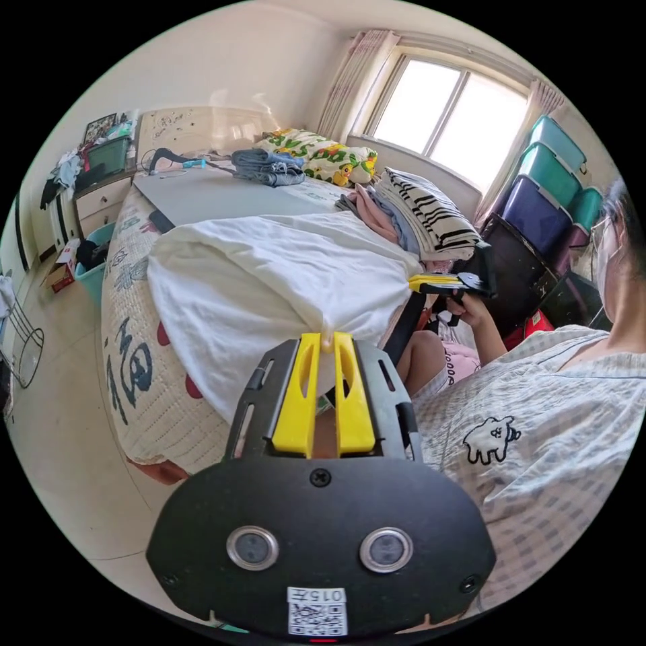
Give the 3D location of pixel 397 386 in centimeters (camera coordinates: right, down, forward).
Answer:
(3.3, 2.7, 8.1)

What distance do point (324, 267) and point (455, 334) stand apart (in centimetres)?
89.9

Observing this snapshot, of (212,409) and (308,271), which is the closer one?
(212,409)

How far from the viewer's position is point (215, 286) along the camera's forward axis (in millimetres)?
190

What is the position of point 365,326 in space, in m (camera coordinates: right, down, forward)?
(0.049, -0.003, 0.224)

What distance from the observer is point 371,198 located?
58.1 cm

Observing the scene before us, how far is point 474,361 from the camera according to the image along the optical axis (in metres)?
0.60

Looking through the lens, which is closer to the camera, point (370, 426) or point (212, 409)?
point (370, 426)

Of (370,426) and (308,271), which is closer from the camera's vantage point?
(370,426)

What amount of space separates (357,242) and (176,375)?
378mm

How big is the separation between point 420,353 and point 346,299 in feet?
1.32

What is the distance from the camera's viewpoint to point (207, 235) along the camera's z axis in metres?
0.20

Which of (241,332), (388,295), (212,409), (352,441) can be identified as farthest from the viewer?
(388,295)

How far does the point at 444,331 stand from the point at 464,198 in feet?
4.05

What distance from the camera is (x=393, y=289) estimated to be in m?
0.31

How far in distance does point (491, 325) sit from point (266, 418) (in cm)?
43.1

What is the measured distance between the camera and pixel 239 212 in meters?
0.35

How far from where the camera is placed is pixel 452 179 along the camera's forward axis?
3.505ft

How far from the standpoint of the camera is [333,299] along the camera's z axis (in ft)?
0.70

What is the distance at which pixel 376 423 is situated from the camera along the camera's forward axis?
0.07m

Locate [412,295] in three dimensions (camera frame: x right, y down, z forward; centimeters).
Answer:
(18.5, -7.1, 37.4)

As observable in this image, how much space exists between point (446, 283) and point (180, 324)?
0.40 m

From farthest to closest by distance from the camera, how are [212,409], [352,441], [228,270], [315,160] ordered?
[315,160] → [228,270] → [212,409] → [352,441]
